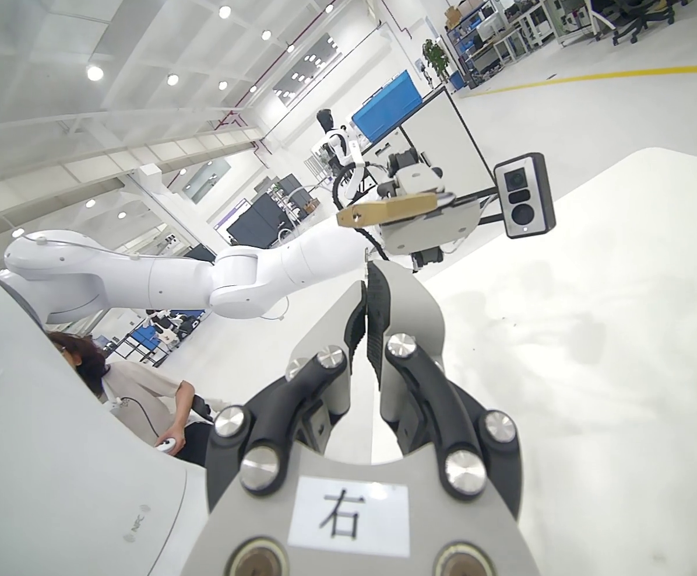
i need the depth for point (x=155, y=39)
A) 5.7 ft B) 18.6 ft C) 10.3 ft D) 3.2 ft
C) 10.3 ft
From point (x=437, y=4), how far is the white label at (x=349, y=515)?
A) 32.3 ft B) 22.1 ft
B) 22.1 ft
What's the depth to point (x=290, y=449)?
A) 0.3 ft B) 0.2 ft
B) 0.2 ft
